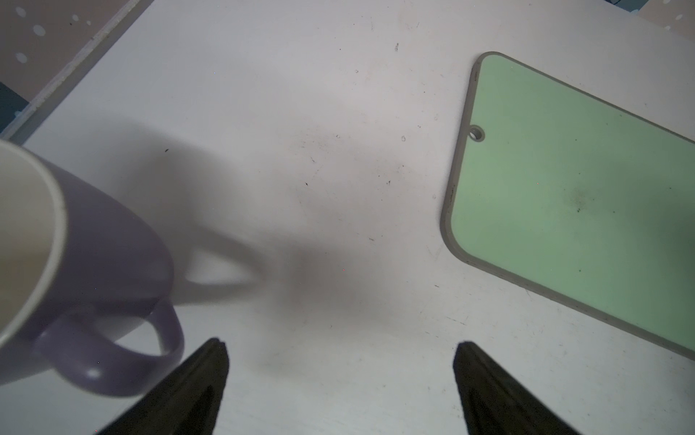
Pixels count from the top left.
### Could you estimate how far the surface at (x=532, y=397) is from the camera? Answer in meters.
0.067 m.

### What's the z-distance of the surface at (x=457, y=361) from the camera? Answer in meters.
0.096 m.

### Locate the upright purple mug with one point.
(x=105, y=262)

